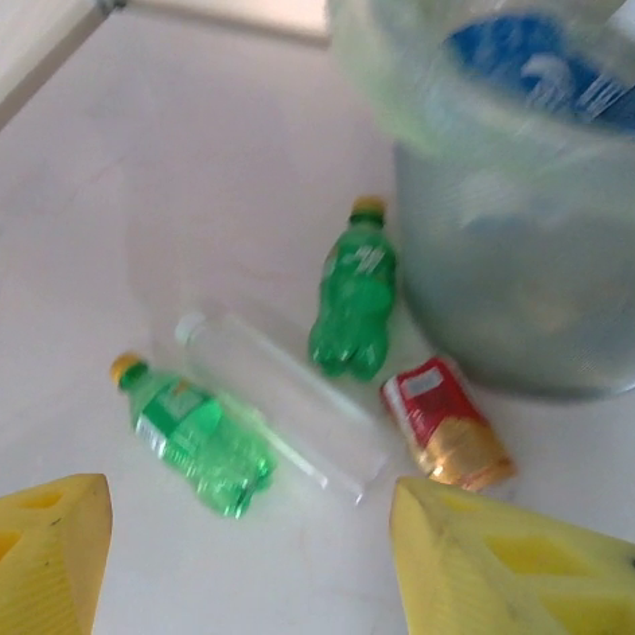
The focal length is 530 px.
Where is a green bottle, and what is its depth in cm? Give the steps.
Location: (223, 459)
Edges: (159, 458), (214, 399)
Span in pixels = √((214 - 159)² + (458 - 399)²) = 81 px
True span ≈ 6.0 cm
Distance = focal length · true span / span in pixels = 530 · 6.0 / 81 = 39.3 cm
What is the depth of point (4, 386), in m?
0.507
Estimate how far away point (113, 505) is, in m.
0.430
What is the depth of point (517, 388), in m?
0.382
